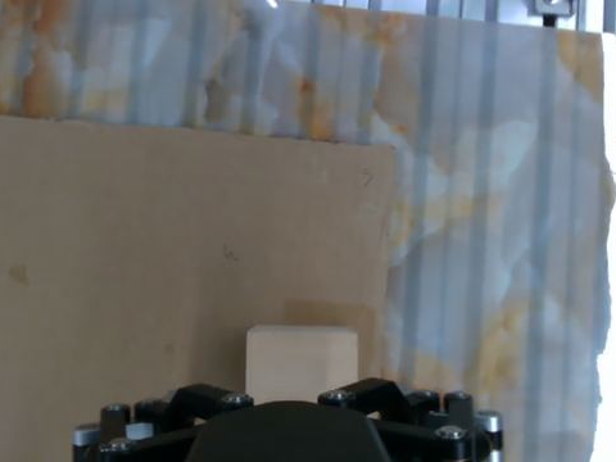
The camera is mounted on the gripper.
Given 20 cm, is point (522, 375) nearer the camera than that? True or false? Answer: False
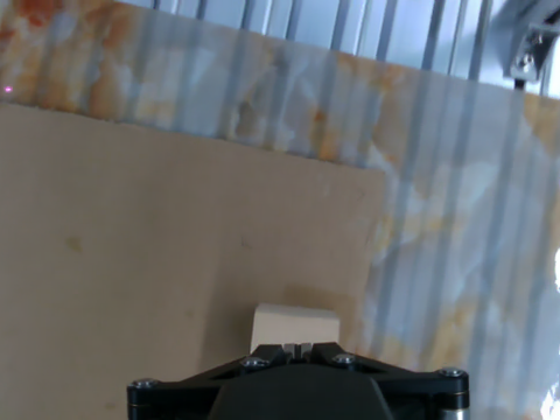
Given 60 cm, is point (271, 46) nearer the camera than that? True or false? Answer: True
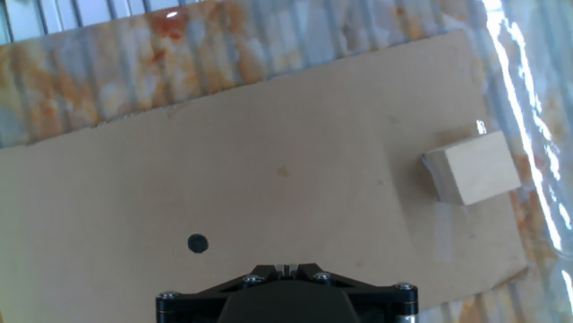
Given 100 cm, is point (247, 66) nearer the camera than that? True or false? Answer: True
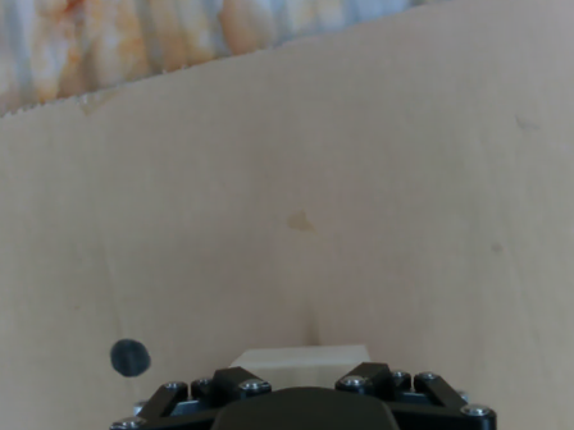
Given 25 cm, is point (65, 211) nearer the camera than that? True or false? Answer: False
